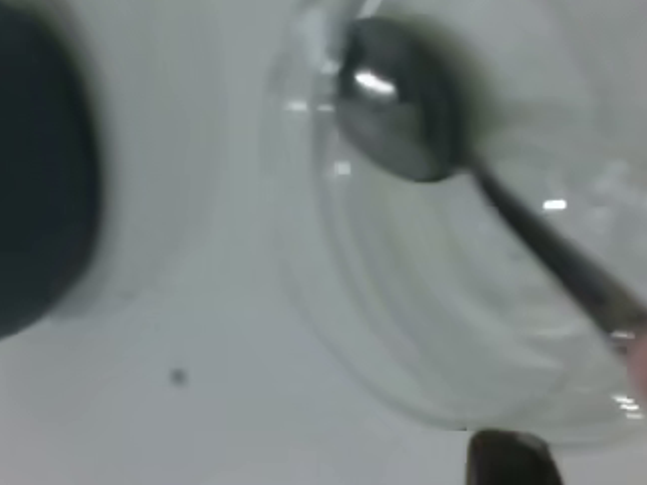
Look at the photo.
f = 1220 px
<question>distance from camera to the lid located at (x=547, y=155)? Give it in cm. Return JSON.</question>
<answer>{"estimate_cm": 18.8}</answer>
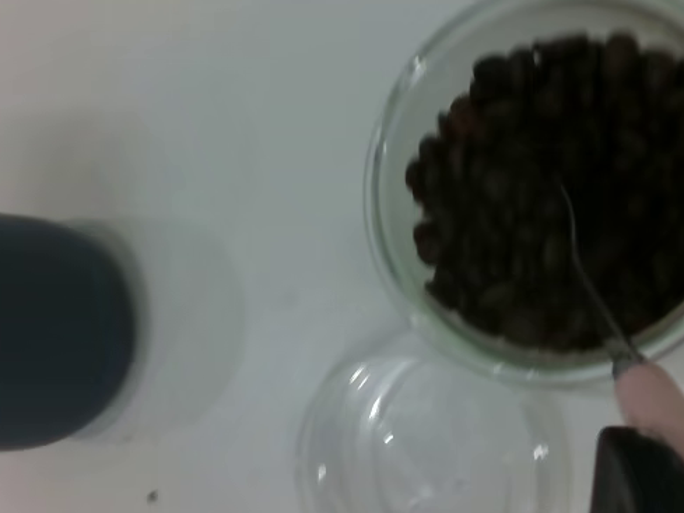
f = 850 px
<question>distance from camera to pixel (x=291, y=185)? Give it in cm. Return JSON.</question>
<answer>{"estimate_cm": 31.2}</answer>
